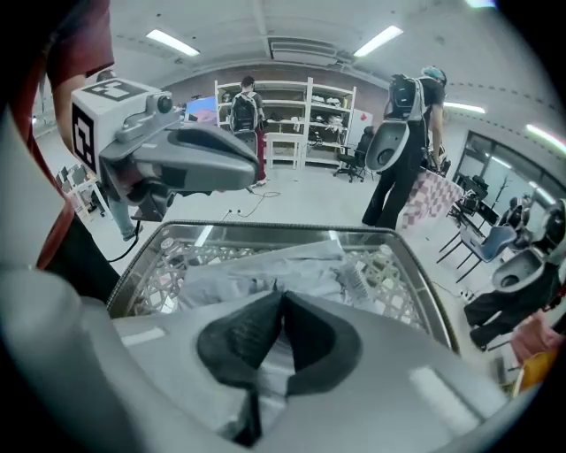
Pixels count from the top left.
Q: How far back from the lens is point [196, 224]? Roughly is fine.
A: 29 centimeters.
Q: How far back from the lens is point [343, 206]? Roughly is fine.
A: 178 centimeters.
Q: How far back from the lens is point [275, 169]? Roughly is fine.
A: 279 centimeters.
